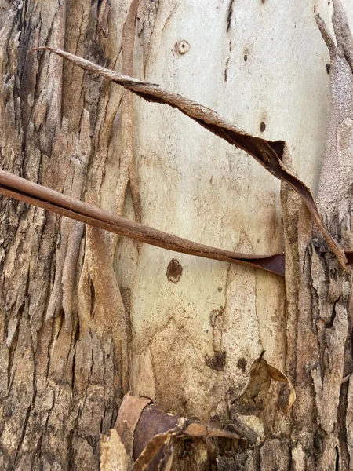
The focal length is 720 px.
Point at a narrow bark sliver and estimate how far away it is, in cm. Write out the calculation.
Position in the image: (221, 129)
Edges: (42, 47), (346, 259)
Apparent size = √((346 - 42)² + (259 - 47)²) = 371 px
True size ≈ 31.0 cm
Distance from the camera = focal length · true size / apparent size = 720 · 31.0 / 371 = 60.2 cm
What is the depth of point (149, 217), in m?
0.68
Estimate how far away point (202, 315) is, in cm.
65.0
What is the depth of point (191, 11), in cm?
72.9
